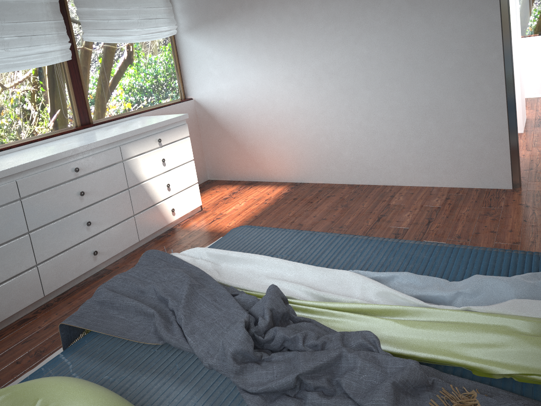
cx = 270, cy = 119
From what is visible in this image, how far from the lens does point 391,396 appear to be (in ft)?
3.83

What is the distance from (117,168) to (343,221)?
169 centimetres

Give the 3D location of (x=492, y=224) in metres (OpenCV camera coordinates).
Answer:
(1.44, 0.68, 3.00)

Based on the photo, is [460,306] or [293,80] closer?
[460,306]

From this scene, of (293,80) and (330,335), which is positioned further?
(293,80)

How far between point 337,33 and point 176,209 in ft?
6.62

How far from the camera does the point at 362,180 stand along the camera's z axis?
164 inches

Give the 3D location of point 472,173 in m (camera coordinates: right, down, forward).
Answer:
(1.60, 0.43, 3.66)

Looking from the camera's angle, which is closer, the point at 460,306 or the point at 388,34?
the point at 460,306

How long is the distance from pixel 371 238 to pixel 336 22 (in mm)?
2147

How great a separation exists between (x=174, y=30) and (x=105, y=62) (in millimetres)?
912

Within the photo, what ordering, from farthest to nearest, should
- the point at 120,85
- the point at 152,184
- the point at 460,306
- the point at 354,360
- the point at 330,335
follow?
1. the point at 120,85
2. the point at 152,184
3. the point at 460,306
4. the point at 330,335
5. the point at 354,360

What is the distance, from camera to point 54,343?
2.40 m

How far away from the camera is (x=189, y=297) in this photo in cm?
177

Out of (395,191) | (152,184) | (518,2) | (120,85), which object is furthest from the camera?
(518,2)

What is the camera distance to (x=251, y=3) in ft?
14.3

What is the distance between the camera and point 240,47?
4515 mm

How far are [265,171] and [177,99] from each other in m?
1.22

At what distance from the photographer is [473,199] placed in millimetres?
3456

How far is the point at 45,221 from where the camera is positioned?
2841mm

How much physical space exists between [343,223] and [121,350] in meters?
1.96

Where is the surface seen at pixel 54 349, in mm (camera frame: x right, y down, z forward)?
(-1102, 1173, 2354)

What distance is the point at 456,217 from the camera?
10.4ft
